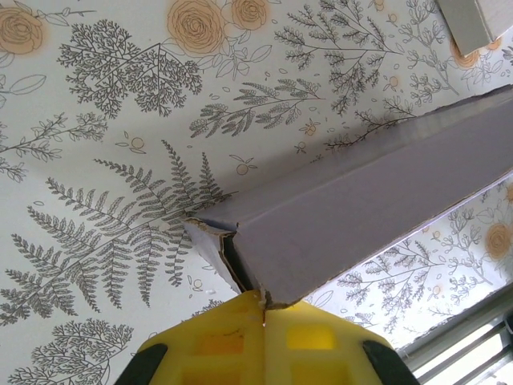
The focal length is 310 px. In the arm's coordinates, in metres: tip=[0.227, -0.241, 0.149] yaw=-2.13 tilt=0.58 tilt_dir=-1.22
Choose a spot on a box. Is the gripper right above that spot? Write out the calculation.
Box: at (285, 236)
Spot straight below the gripper: (195, 244)
Gap right in the image ~ 0.006 m
Gap up in the image ~ 0.021 m
Image right, in the arm's axes = (cos(yaw), sin(yaw)) = (cos(-2.13), sin(-2.13)) = (-0.531, -0.848)
Image up, in the arm's axes = (-sin(yaw), cos(yaw)) = (0.848, -0.531)
Move = gap right * image right + gap up * image up = 0.006 * (-0.531, -0.848) + 0.021 * (0.848, -0.531) = (0.015, -0.016) m
New position = tip + move = (0.227, -0.241) + (0.015, -0.016) = (0.242, -0.257) m
Distance to move = sqrt(0.015**2 + (-0.016)**2) = 0.022 m
Lined up (within 0.02 m)? 0.022 >= 0.02, so no
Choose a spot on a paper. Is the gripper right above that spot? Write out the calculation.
Paper: at (152, 111)
Spot straight below the gripper: (195, 244)
Gap right in the image ~ -0.025 m
Gap up in the image ~ 0.088 m
Image right, in the arm's axes = (cos(yaw), sin(yaw)) = (cos(-2.13), sin(-2.13)) = (-0.531, -0.848)
Image up, in the arm's axes = (-sin(yaw), cos(yaw)) = (0.848, -0.531)
Move = gap right * image right + gap up * image up = -0.025 * (-0.531, -0.848) + 0.088 * (0.848, -0.531) = (0.088, -0.026) m
New position = tip + move = (0.227, -0.241) + (0.088, -0.026) = (0.315, -0.267) m
Distance to move = sqrt(0.088**2 + (-0.026)**2) = 0.092 m
Lined up (within 0.02 m)? 0.092 >= 0.02, so no
